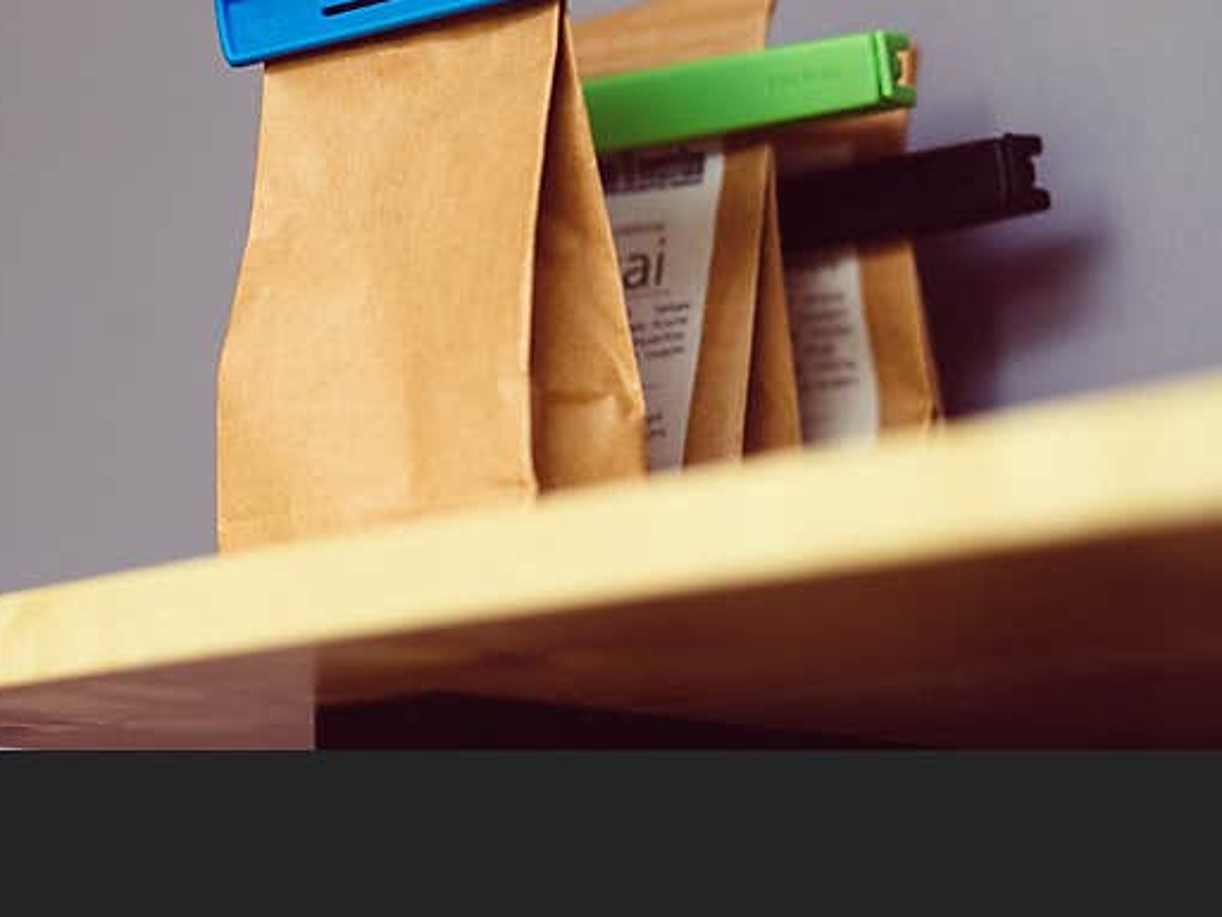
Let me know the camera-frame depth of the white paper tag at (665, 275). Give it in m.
0.957 metres

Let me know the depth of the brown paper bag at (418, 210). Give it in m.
0.896 metres

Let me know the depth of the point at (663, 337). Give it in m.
0.946 metres

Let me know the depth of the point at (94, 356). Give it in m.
1.248 metres

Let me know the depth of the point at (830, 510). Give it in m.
0.672 metres

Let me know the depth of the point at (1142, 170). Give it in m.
0.980 metres

